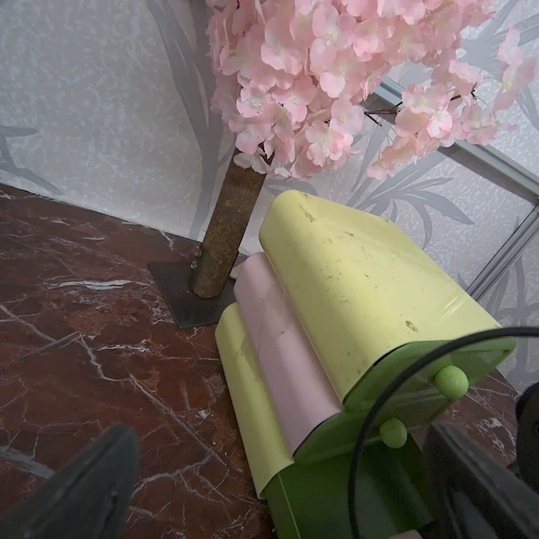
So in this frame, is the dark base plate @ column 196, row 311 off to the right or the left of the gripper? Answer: Left.
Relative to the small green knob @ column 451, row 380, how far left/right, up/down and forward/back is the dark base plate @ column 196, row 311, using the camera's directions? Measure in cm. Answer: Left by 25.9 centimetres; up by 2.1 centimetres; forward by 21.9 centimetres.
